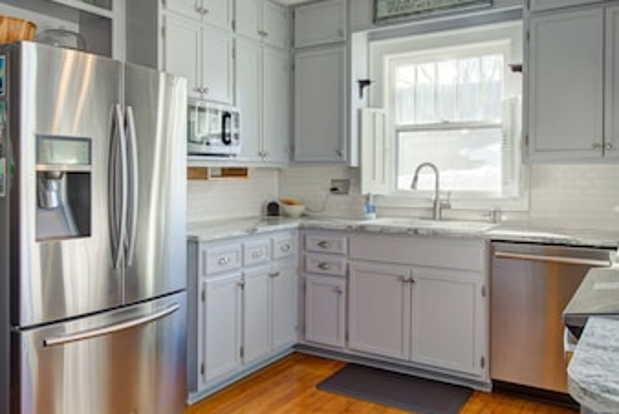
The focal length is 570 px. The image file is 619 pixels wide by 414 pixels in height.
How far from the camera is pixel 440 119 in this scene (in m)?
4.10

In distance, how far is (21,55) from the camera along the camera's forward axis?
2.05 m

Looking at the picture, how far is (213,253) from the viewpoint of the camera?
3167 mm

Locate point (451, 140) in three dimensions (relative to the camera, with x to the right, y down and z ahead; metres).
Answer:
(0.99, -0.48, 4.05)

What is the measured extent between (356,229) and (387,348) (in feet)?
2.50

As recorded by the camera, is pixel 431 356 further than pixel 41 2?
Yes

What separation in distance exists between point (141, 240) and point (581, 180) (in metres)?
2.65

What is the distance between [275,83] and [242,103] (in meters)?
0.44

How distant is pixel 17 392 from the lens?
2162 mm

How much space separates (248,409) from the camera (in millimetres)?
3087

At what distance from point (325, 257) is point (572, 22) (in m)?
2.05

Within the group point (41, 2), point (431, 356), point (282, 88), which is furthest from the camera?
point (282, 88)

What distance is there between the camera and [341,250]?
3.76m

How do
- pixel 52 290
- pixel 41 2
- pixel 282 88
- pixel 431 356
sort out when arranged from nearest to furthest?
pixel 52 290, pixel 41 2, pixel 431 356, pixel 282 88

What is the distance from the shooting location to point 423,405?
10.5 ft

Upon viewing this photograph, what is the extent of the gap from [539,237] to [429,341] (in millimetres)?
894

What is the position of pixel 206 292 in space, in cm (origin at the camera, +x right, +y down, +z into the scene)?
(-58, 47, 314)

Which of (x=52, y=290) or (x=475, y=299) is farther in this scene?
(x=475, y=299)

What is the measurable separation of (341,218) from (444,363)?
129 centimetres

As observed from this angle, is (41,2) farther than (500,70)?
No

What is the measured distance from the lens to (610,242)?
2.99 meters

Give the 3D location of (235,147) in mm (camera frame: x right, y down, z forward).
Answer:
(-484, -388, 3610)

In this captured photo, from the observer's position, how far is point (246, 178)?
4.33 metres
